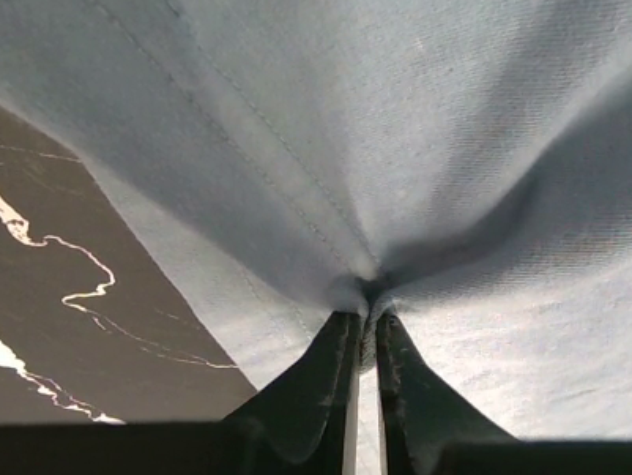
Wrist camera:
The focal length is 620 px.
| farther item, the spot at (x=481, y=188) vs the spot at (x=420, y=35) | The spot at (x=481, y=188). |
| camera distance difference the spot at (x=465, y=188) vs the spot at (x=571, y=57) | 23 millimetres. |
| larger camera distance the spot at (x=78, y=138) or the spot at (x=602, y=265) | The spot at (x=602, y=265). |
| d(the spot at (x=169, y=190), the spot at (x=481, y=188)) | 63 millimetres. |
